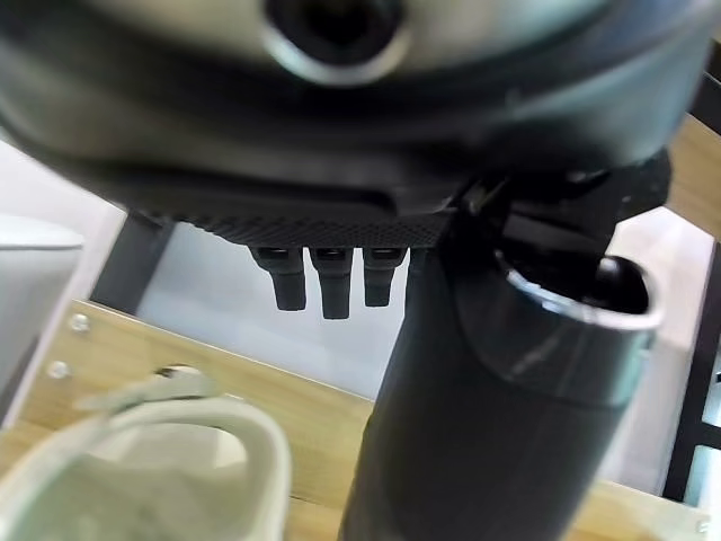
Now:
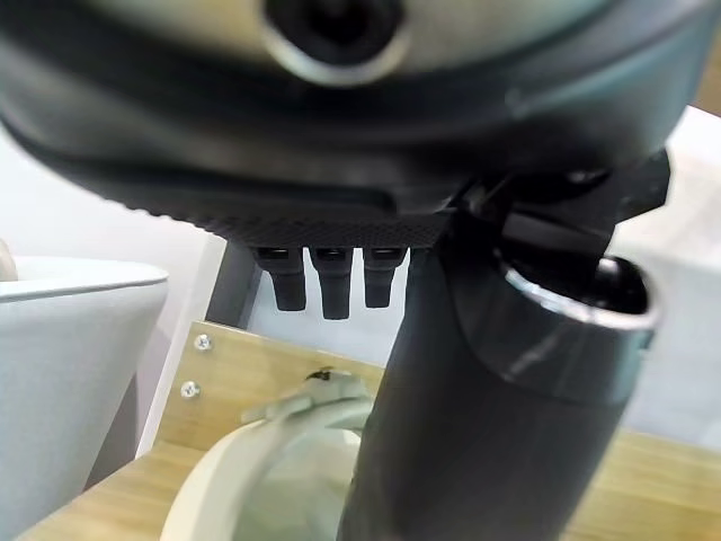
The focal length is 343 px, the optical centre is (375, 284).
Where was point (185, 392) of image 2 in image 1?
[53, 373]
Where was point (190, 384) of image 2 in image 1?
[60, 365]
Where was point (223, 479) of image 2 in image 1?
[59, 463]
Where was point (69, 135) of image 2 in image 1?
on the gripper
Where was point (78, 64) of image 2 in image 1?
on the gripper
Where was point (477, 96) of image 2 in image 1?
on the gripper
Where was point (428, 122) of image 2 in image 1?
on the gripper
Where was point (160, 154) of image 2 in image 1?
on the gripper
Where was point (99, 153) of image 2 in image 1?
on the gripper
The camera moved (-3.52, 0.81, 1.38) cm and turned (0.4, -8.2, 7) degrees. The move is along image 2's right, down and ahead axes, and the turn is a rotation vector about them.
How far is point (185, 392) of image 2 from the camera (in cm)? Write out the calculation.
Match in image 1: (53, 373)
Lens distortion: small
Corrected for the turn = (53, 373) rotated by (-0.4, 8.2, -7) degrees = (146, 398)
Shift in x = 146 - 185 = -39 px
Pixels from centre = 146 - 375 = -229 px
Depth = (focal length * move right - pixels from centre * move ahead) / shift = (343 * (-3.52) - (-229) * 1.38) / (-39) = (-1207.36 - (-316.02)) / (-39) = -891.34 / (-39) = 22.9 cm
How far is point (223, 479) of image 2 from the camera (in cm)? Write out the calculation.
Match in image 1: (59, 463)
Lens distortion: small
Corrected for the turn = (59, 463) rotated by (-0.4, 8.2, -7) degrees = (159, 478)
Shift in x = 159 - 223 = -64 px
Pixels from centre = 159 - 375 = -216 px
Depth = (focal length * move right - pixels from centre * move ahead) / shift = (343 * (-3.52) - (-216) * 1.38) / (-64) = (-1207.36 - (-298.08)) / (-64) = -909.28 / (-64) = 14.2 cm
